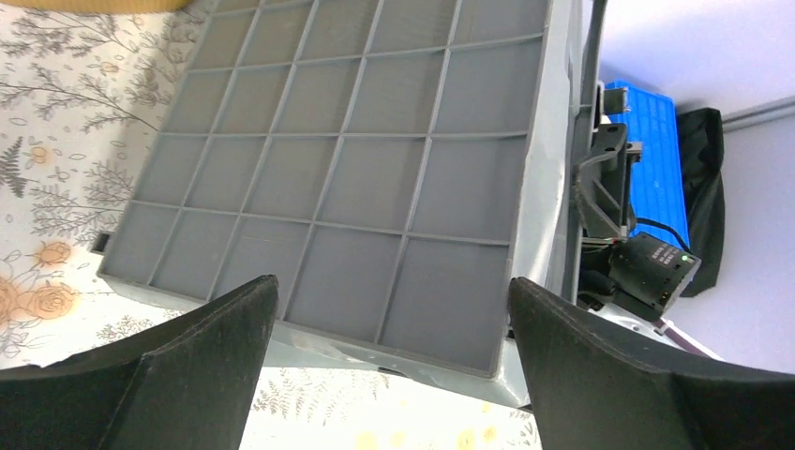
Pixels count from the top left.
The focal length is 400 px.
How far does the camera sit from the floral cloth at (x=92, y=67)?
0.35 m
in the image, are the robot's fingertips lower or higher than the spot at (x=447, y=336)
higher
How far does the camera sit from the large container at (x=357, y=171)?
0.21 m
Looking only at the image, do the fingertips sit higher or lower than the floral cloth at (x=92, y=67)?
lower
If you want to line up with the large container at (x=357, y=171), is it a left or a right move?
left
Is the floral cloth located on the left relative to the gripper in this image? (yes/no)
yes
